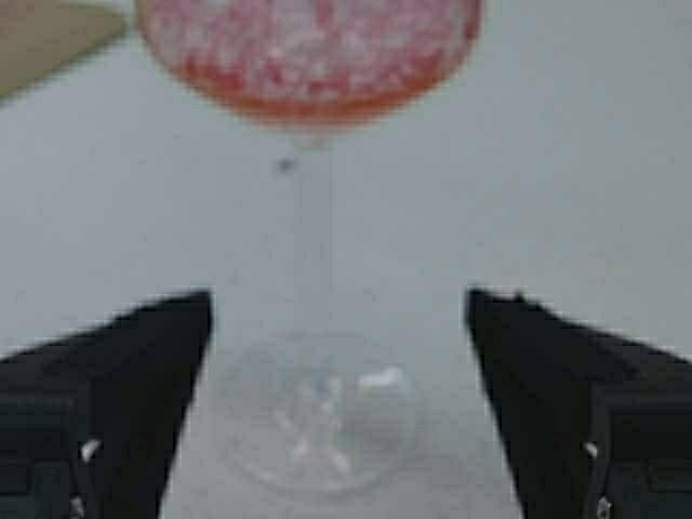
1. need distance the surface at [489, 457] to the stem seen at [311, 238]
roughly 10.2 centimeters
2. From the camera's point of view, is the surface at [489, 457] more than 47 centimeters away? True or false?
False.
3. What's the camera depth reading for the stem seen at [311, 238]?
I'd estimate 26.6 centimeters.
4. From where this photo was taken, how far away is the surface at [443, 346]?
25.4 centimeters, roughly.
5. In this picture, how far from the camera is the surface at [280, 380]?
Around 24.3 centimeters.
6. What distance is the surface at [17, 131] from the camera at?
The camera is 39.0 centimeters from the surface at [17, 131].
7. Seen from the camera, which is farther off, the surface at [500, 231] or the surface at [294, 341]?
The surface at [500, 231].
8. How far away from the viewer does the surface at [283, 498] sit?
Looks like 20.6 centimeters.
